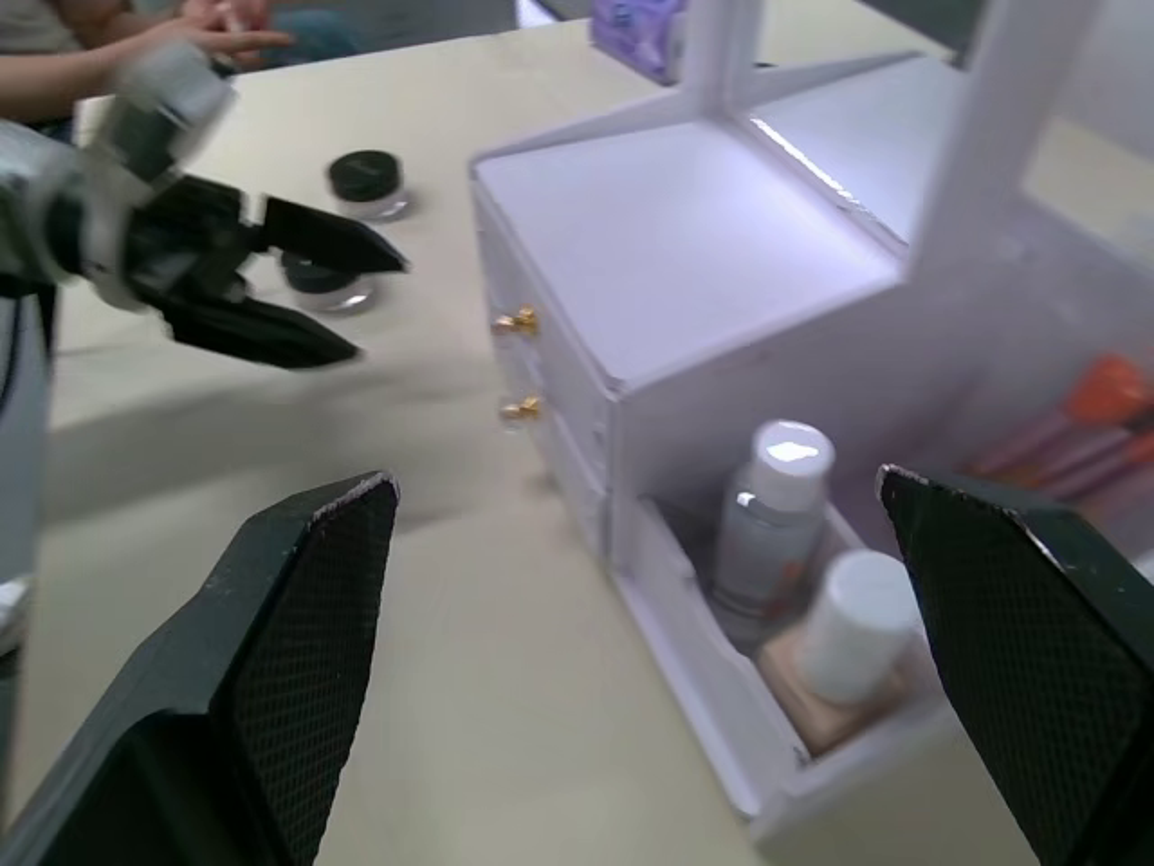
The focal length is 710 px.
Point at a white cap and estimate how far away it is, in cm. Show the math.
Location: (796, 455)
Endpoints: (787, 511), (797, 423)
Apparent span = √((797 − 787)² + (511 − 423)²) = 89 px
True span ≈ 2.7 cm
Distance from the camera = focal length × true span / apparent span = 710 × 2.7 / 89 = 21.5 cm
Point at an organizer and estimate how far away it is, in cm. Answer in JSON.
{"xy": [812, 244], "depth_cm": 27.0}
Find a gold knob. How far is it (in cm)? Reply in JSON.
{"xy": [523, 323], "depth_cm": 28.3}
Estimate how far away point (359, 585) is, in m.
0.082
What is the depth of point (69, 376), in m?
0.395
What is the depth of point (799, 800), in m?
0.199
